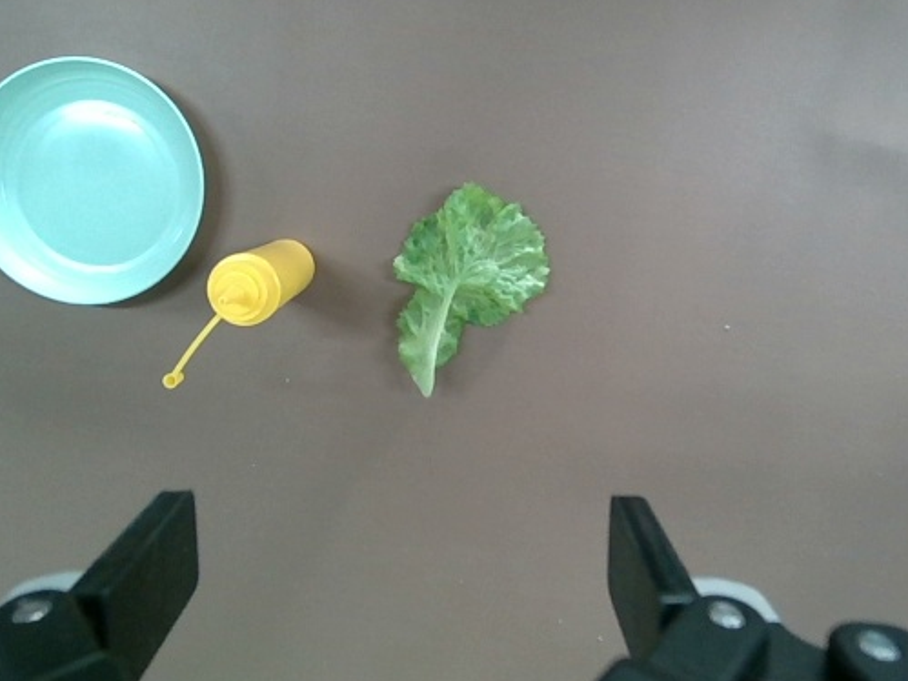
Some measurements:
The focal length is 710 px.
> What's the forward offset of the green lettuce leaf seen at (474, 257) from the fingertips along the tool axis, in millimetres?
418 mm or so.
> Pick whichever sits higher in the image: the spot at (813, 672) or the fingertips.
In the image, the fingertips appear higher than the spot at (813, 672).
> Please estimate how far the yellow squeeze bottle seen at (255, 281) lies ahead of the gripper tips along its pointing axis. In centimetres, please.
Estimated 29.0 cm.
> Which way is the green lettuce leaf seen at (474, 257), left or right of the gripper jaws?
Should be right.
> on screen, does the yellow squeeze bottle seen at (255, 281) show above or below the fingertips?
In the photo, the yellow squeeze bottle seen at (255, 281) is above the fingertips.
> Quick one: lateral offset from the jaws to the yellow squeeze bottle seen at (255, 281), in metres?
Looks like 0.114 m left.
